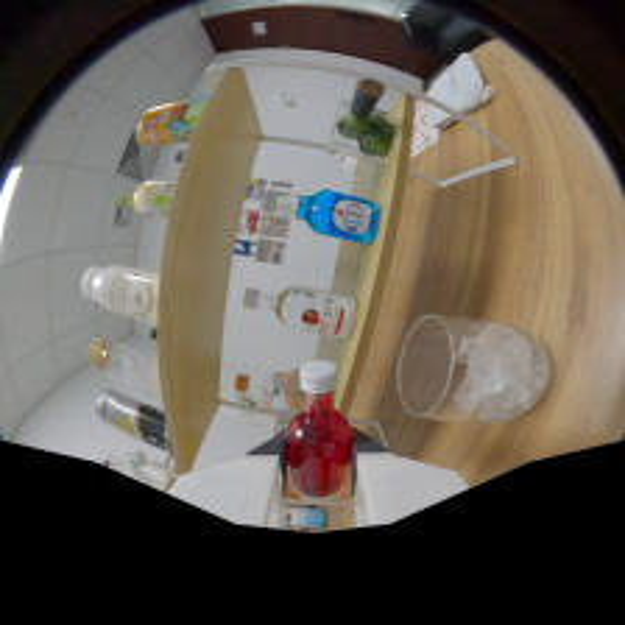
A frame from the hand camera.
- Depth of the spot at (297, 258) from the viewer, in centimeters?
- 195.6 centimeters from the camera.
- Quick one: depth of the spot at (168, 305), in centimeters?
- Roughly 17.8 centimeters.
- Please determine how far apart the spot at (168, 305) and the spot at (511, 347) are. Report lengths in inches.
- Roughly 9.9 inches in a straight line.
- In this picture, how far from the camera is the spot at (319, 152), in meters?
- It's roughly 1.738 meters from the lens.
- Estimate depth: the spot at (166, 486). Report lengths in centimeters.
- Around 63.3 centimeters.
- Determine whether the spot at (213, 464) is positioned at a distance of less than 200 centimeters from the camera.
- Yes.
